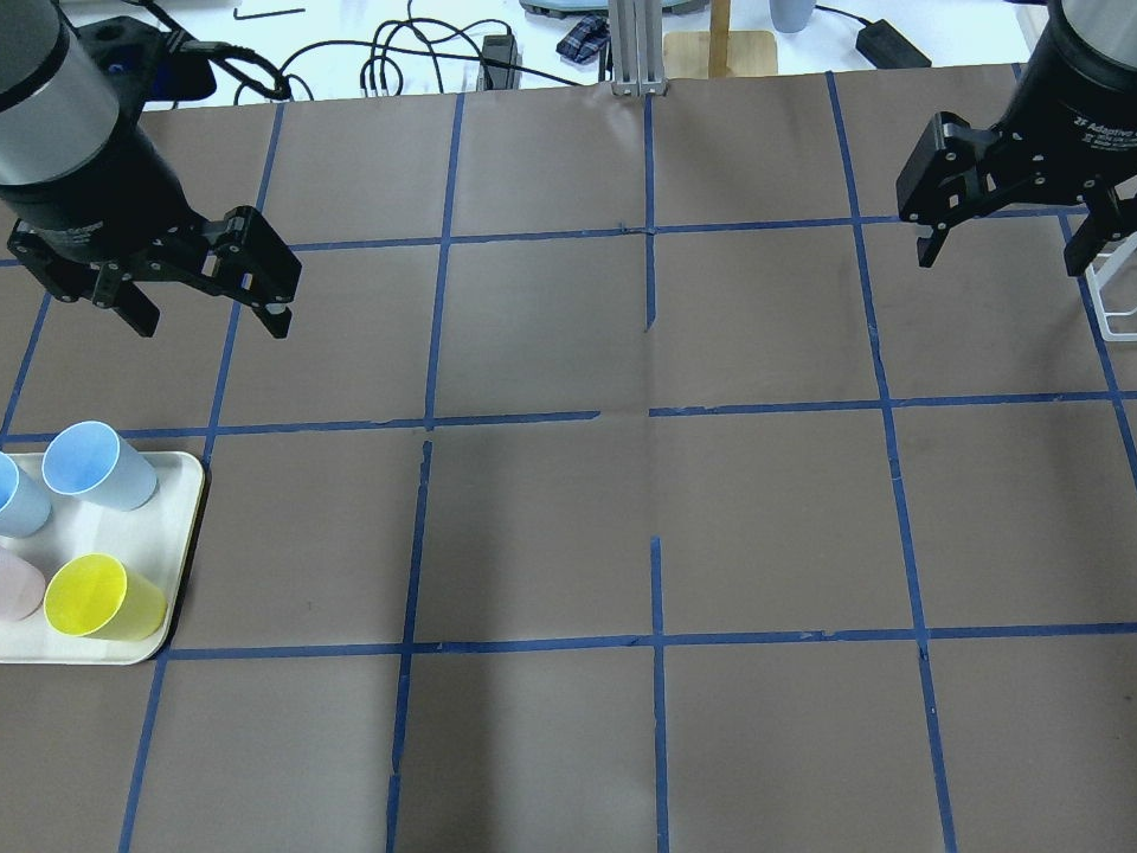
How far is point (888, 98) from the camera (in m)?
1.042
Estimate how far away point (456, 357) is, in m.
0.927
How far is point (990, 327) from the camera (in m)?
0.903
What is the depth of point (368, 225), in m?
1.005
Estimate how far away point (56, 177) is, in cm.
39.0
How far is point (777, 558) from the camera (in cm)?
80.9
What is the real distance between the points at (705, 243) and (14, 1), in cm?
71.5
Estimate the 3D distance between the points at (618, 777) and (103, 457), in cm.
61.2
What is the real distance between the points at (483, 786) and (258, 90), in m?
0.999
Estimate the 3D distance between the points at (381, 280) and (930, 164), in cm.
70.6
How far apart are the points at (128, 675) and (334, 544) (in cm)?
22.4
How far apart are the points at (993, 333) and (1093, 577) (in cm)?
27.4
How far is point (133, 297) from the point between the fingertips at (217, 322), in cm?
5.1
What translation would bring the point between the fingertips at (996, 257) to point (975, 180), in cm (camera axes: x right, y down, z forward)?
-3.6, -3.2, -5.6
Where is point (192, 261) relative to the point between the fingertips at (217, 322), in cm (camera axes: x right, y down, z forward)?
2.6, -2.6, -8.0
